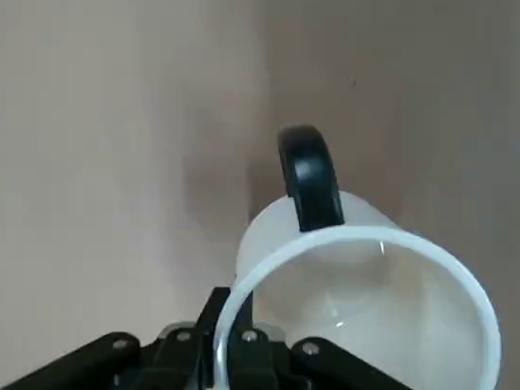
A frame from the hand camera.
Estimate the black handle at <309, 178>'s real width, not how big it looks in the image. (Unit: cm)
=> 1.6 cm
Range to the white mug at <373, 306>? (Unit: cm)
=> 18.4 cm
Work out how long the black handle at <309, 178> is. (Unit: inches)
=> 1.4 in
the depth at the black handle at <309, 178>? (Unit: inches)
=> 4.7 in
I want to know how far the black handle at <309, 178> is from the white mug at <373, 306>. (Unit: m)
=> 0.100 m
